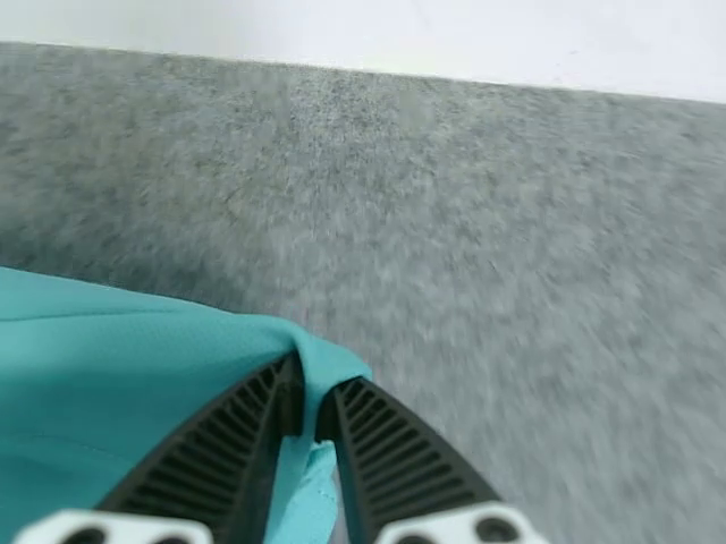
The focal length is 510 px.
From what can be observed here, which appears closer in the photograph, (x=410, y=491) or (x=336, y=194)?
(x=410, y=491)

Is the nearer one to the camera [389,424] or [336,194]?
[389,424]

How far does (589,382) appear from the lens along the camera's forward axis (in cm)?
23.2

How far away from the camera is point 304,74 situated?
294 mm

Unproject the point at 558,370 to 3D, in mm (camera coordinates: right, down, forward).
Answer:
(91, 47, 233)

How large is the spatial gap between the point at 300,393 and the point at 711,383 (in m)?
0.208

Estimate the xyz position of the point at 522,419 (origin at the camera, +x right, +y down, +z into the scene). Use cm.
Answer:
(7.2, 6.7, 22.5)

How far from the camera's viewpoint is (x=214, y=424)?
0.321 feet

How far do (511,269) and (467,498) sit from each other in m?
0.183

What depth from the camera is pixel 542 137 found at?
11.03 inches

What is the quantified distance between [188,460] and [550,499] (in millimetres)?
177

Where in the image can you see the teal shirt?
(136, 363)

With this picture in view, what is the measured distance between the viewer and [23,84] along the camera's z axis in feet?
0.953

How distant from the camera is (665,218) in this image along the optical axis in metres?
0.263

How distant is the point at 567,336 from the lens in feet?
0.786

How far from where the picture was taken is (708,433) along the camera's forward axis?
0.736 ft

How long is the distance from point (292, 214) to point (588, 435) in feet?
0.555

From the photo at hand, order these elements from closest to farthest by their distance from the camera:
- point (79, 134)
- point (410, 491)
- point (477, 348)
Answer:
point (410, 491) < point (477, 348) < point (79, 134)
